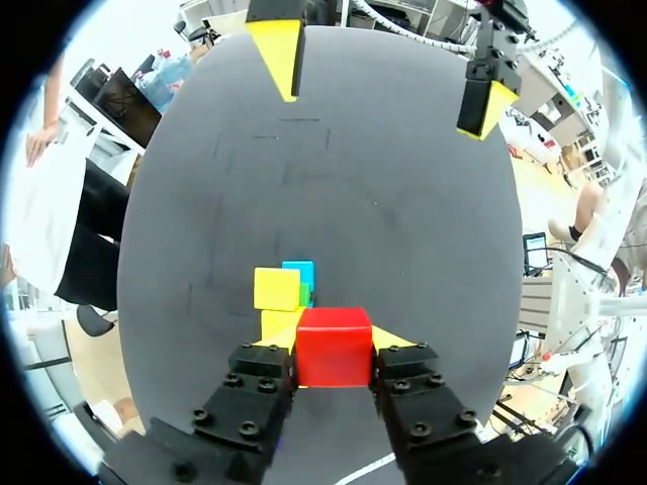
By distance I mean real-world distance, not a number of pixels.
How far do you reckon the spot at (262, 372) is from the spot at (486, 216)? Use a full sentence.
The real-world distance between the spot at (262, 372) and the spot at (486, 216) is approximately 33.3 cm.
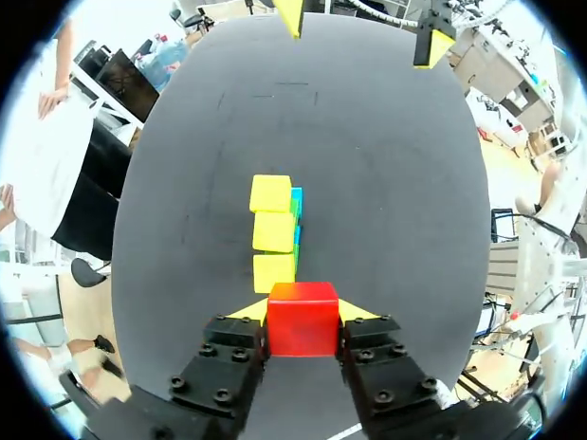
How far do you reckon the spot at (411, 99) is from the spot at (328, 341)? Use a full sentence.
The real-world distance between the spot at (411, 99) and the spot at (328, 341) is approximately 38.9 cm.
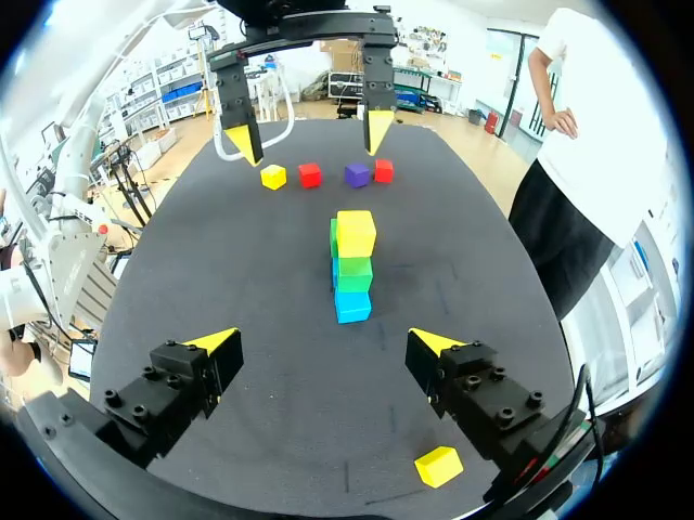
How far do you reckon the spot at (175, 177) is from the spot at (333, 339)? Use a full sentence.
The real-world distance between the spot at (175, 177) and the spot at (333, 339) is approximately 241.6 cm.
